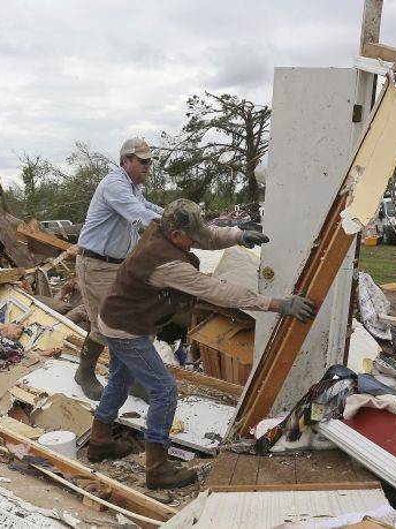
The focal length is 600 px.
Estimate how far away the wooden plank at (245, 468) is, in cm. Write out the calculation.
Edge pixels: (245, 455), (245, 485)
Physical span ≈ 13.9 cm
Span in the image = 485 − 455 = 30 px
Distance = focal length × physical span / span in the image = 600 × 13.9 / 30 = 278.0 cm
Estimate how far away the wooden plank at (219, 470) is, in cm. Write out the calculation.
Edge pixels: (225, 451), (218, 487)
Physical span ≈ 17.3 cm
Span in the image = √((225 − 218)² + (487 − 451)²) = 37 px
Distance = focal length × physical span / span in the image = 600 × 17.3 / 37 = 280.5 cm
